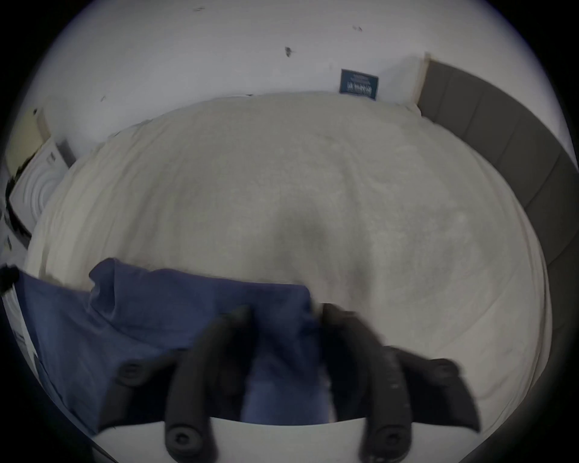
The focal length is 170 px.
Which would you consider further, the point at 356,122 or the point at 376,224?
the point at 356,122

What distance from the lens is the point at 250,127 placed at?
278mm

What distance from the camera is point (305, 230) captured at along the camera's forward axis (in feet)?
0.487

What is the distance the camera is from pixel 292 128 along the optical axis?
0.879ft

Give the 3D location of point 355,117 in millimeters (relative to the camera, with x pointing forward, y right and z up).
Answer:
(323, 153, 268)

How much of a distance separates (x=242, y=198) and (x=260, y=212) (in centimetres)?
2.8

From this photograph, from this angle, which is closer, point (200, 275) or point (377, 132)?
point (200, 275)

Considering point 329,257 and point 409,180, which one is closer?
point 329,257

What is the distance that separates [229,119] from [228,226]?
30.9cm

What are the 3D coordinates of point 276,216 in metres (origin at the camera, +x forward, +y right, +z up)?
(0.157, -0.013, 0.015)

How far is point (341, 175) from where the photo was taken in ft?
0.624

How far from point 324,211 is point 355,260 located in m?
0.055

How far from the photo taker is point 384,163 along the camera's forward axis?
0.209m

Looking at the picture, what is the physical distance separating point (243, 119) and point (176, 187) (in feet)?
0.738

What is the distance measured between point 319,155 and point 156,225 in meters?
0.218

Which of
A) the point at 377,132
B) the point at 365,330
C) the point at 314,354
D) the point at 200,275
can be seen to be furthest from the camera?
the point at 377,132

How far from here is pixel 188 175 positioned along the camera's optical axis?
197 mm

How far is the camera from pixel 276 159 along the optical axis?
0.685ft

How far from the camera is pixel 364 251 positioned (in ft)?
0.449

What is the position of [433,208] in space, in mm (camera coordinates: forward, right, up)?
(165, 183, 30)

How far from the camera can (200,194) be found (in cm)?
17.6

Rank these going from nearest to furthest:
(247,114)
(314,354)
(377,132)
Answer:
(314,354), (377,132), (247,114)

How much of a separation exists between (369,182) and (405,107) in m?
0.722
